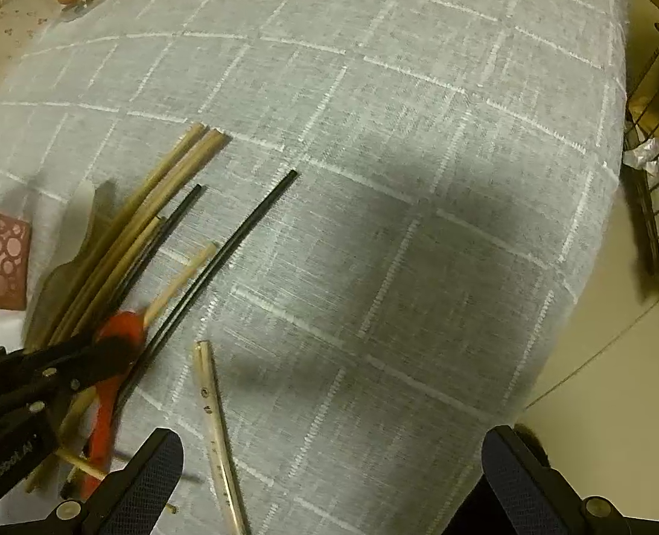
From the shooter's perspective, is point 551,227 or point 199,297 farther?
point 199,297

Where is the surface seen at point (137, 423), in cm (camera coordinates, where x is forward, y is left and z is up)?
(16.9, 10.5, -8.1)

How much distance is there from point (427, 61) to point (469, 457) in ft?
0.666

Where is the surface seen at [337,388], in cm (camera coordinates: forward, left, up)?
(15.5, -0.3, -5.2)

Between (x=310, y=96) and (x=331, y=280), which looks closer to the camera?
(x=331, y=280)

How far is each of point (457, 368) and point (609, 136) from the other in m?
0.156

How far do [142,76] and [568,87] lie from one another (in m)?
0.274

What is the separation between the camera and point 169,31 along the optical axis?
8.90 inches

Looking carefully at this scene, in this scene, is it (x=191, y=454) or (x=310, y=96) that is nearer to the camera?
(x=191, y=454)

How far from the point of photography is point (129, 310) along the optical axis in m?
0.182

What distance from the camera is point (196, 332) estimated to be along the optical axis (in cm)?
17.2

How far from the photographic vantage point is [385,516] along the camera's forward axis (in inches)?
5.42

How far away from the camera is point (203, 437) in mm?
161

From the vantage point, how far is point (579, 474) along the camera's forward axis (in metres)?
0.333

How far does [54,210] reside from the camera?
212 millimetres

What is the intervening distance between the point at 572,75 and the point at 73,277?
326mm

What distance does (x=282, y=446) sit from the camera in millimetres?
153

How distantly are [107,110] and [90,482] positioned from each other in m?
0.253

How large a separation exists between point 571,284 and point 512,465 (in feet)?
0.339

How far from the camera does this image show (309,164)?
179mm

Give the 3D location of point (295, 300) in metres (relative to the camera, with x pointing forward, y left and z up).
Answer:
(0.166, 0.015, -0.015)
